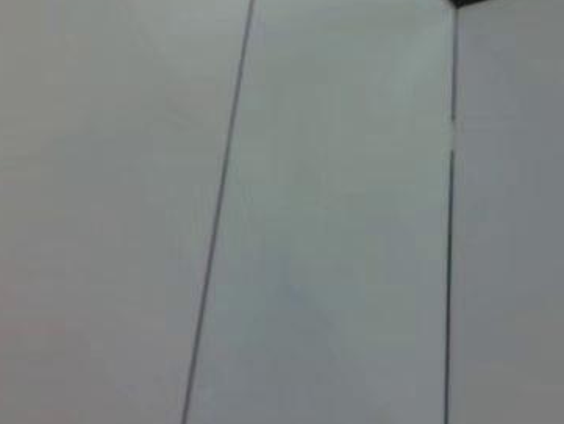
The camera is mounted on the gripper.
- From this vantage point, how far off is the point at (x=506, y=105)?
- 48.1 inches.
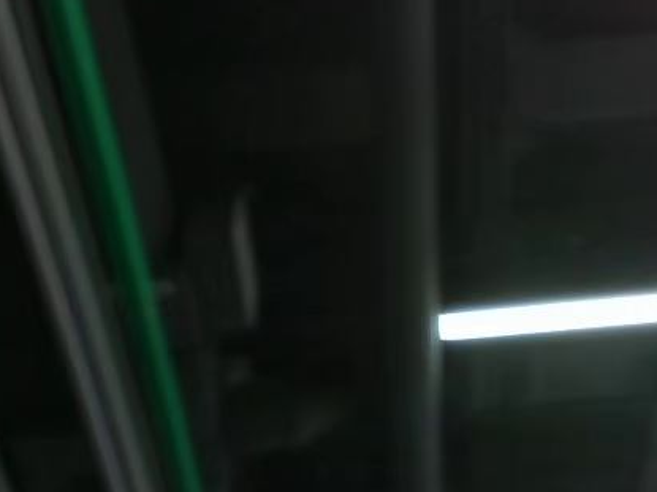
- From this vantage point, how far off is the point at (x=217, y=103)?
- 61.5 inches.
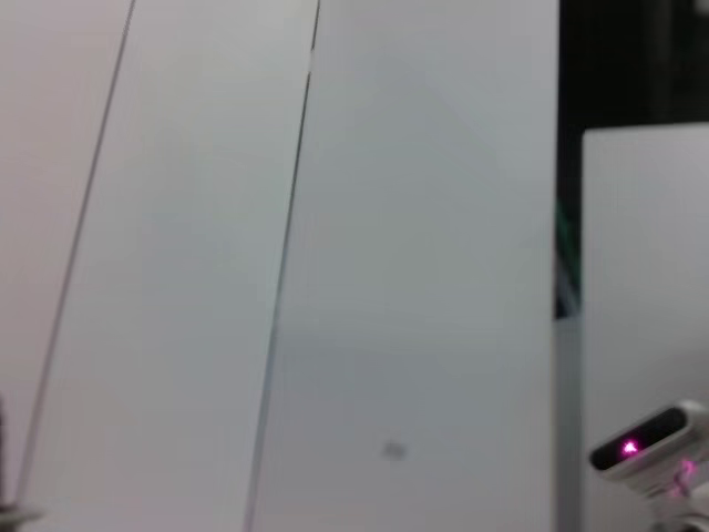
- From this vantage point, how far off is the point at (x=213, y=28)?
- 34.8 inches.
